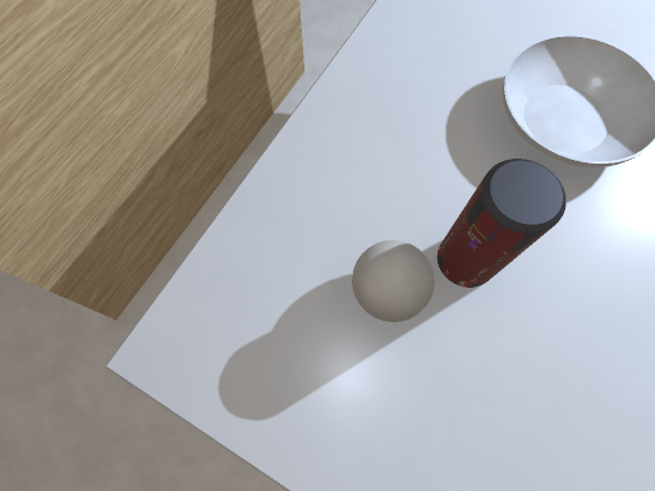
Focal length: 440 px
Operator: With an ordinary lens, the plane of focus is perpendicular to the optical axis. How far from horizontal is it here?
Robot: around 21 degrees
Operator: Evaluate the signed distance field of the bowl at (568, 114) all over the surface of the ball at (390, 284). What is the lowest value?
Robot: around 0.154 m
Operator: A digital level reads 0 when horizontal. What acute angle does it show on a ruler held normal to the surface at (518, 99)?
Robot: around 57 degrees
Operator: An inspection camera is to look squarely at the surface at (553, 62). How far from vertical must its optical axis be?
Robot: around 42 degrees
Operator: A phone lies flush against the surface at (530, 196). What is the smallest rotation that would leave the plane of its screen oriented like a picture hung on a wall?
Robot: around 90 degrees
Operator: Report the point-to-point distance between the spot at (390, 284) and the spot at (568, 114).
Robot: around 0.285 m
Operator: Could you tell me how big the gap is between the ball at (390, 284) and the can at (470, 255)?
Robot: around 0.018 m
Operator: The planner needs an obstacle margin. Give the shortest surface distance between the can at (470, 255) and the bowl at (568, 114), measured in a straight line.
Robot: around 0.090 m
